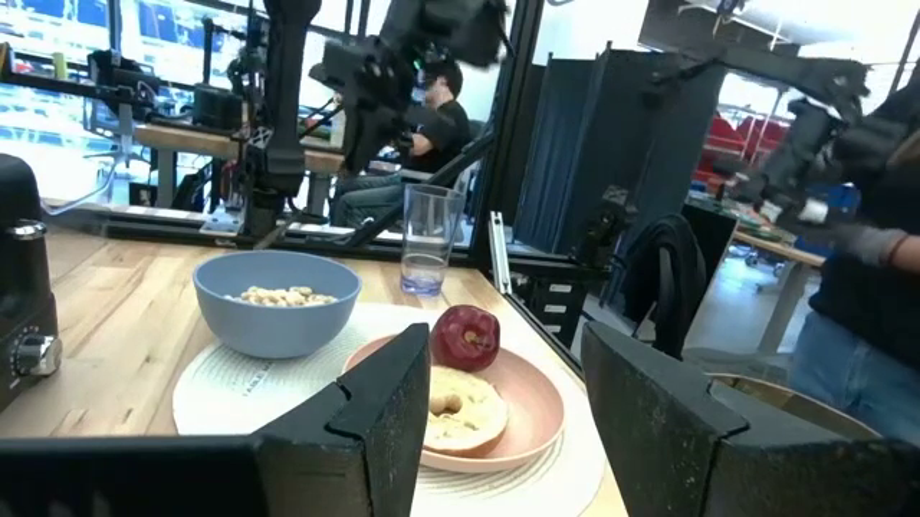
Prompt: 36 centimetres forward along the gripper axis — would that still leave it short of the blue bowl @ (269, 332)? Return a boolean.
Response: False

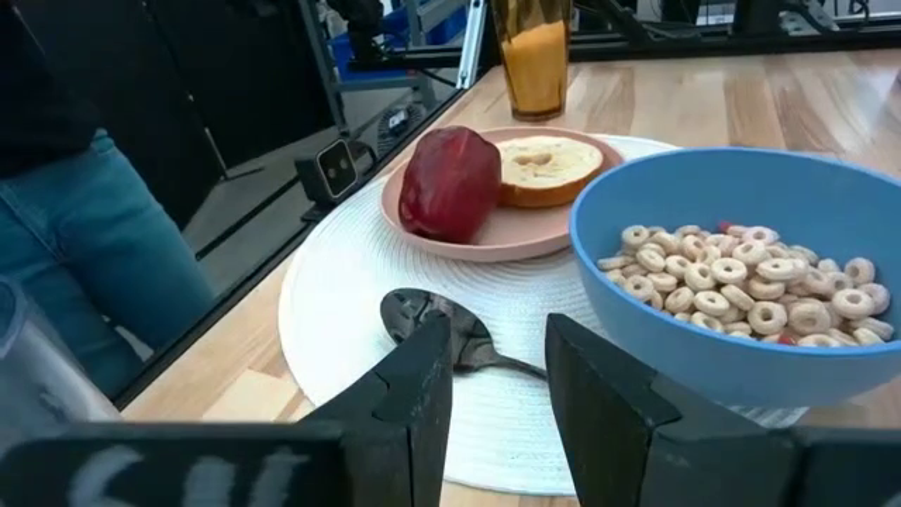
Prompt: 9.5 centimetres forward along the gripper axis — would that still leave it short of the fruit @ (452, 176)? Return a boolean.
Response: True

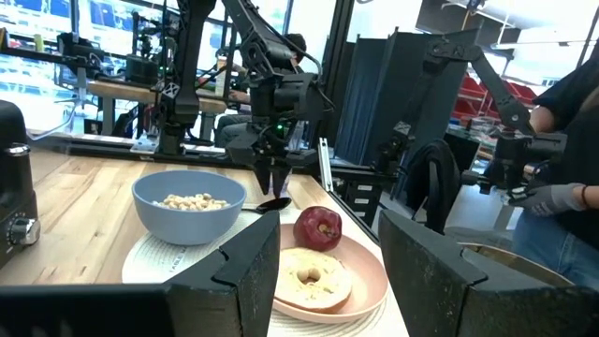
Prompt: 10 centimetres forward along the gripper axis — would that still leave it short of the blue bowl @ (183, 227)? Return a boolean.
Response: True

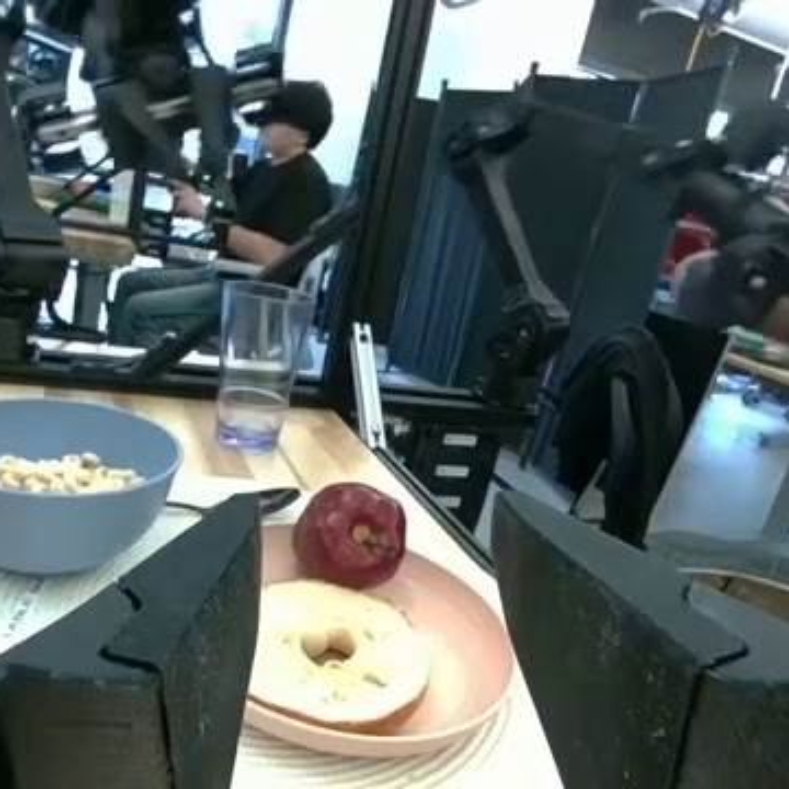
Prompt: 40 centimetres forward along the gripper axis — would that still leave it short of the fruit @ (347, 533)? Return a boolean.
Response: False

